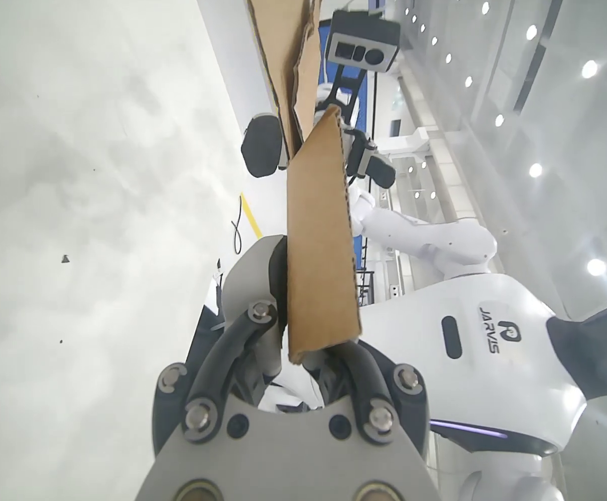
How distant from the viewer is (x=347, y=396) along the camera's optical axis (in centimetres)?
6.7

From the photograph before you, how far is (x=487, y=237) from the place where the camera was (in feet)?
1.688

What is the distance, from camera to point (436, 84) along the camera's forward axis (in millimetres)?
5798

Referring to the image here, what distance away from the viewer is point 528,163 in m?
3.873

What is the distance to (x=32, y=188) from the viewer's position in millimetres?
189

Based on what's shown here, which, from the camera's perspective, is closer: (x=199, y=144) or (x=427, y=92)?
(x=199, y=144)

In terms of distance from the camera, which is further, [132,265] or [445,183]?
[445,183]

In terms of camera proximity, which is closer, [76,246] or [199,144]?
[76,246]

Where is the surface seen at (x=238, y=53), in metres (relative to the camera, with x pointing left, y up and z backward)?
(0.540, 1.641, -1.945)

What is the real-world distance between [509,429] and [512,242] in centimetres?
528.9

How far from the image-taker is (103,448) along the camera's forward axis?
23.8 centimetres

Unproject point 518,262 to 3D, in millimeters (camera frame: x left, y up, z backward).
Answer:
(-3758, -198, -4173)

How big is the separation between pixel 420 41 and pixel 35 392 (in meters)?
8.617

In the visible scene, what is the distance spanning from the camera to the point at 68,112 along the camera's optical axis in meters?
0.218

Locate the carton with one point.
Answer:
[318, 239]

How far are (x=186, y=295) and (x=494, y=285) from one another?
54.2 centimetres

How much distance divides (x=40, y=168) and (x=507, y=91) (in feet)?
19.679

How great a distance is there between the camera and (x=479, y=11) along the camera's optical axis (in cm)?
421.3
